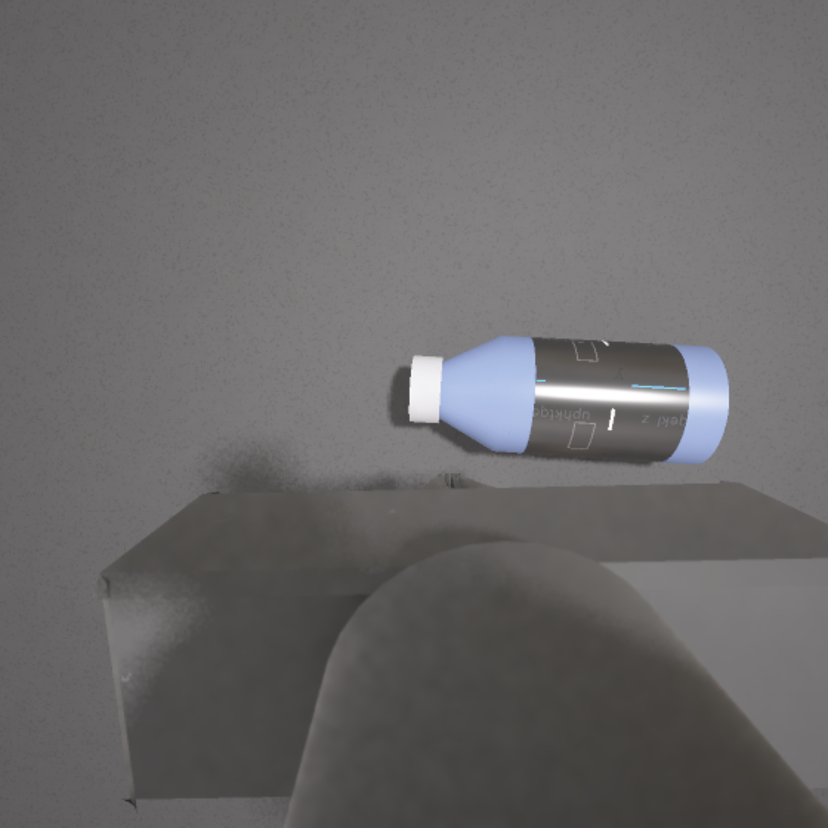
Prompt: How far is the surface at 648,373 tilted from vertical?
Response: 63°

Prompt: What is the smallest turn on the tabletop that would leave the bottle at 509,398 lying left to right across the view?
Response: 3°

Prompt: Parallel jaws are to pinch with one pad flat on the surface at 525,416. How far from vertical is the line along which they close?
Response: 18°

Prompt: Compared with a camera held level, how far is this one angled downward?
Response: 85°

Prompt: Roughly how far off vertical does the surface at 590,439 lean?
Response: 50°

